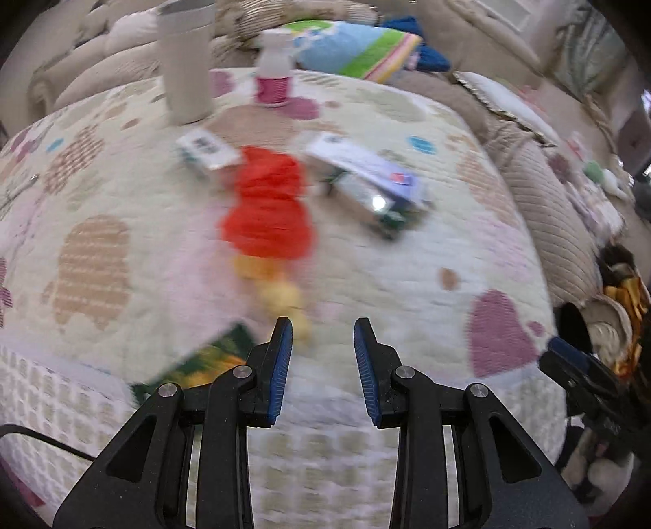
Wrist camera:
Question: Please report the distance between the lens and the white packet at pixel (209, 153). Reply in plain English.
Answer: Looks like 18.1 centimetres.

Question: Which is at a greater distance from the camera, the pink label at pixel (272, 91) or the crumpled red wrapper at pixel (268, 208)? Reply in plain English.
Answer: I'd go with the pink label.

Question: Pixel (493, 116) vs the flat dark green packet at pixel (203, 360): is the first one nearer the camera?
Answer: no

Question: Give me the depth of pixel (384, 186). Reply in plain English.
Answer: Looks like 21.3 centimetres.

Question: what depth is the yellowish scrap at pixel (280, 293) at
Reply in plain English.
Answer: The yellowish scrap at pixel (280, 293) sits about 15.5 centimetres away.

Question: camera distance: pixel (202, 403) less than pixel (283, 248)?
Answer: yes

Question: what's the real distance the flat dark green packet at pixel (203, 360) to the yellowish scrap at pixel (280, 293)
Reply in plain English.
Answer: Close to 6.5 centimetres.

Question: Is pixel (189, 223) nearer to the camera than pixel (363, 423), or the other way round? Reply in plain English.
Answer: Pixel (363, 423), I think.

